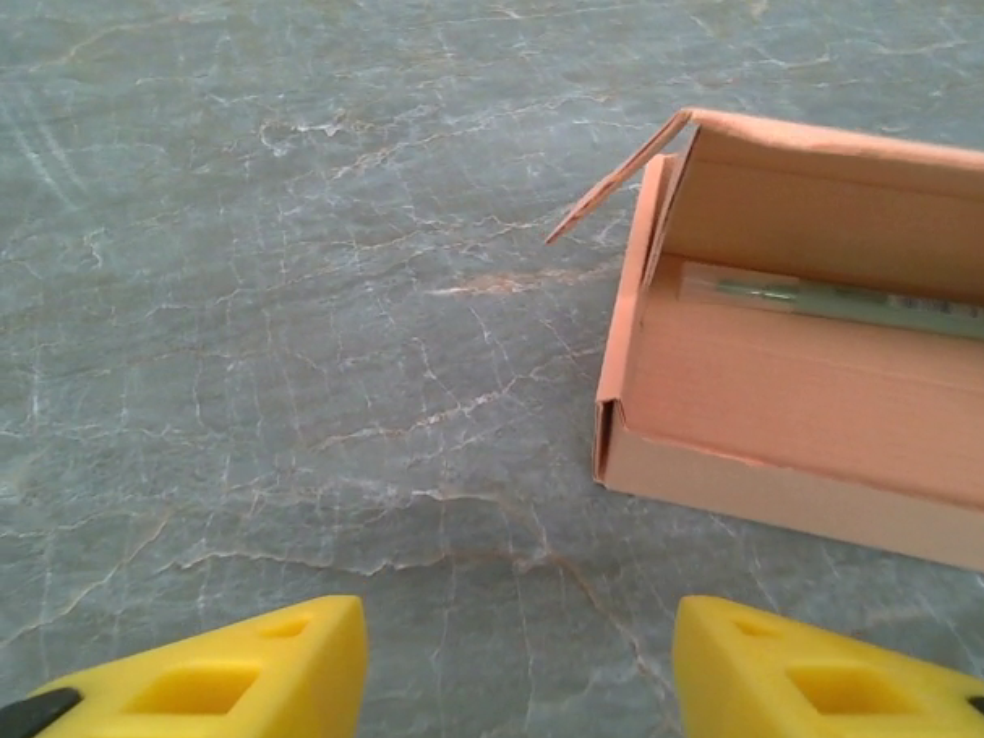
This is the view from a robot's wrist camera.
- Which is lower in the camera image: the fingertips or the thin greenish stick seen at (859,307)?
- The fingertips.
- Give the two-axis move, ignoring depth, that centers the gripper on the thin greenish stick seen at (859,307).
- Right: 4.5 in and up: 0.2 in.
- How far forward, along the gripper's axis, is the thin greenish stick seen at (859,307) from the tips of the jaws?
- 5.3 in.
